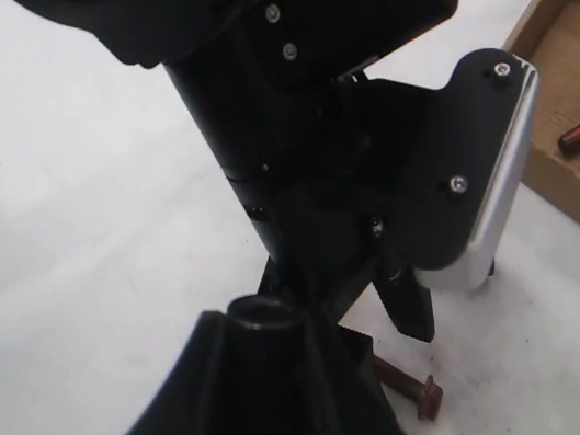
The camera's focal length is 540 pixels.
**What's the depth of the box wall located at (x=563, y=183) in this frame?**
29.5 centimeters

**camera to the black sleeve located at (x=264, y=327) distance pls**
10.2 centimeters

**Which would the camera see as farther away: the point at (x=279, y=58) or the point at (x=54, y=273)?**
The point at (x=54, y=273)

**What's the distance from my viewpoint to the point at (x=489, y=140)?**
14.2 centimeters

